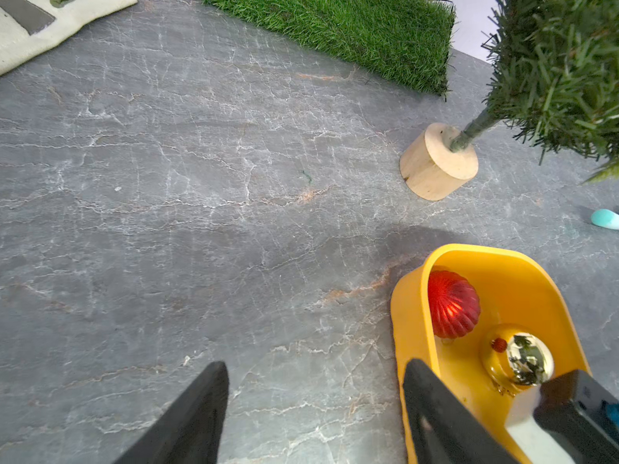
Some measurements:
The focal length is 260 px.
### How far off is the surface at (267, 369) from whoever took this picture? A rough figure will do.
21 cm

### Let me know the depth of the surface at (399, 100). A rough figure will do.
38 cm

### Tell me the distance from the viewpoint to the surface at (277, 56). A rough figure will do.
34 cm

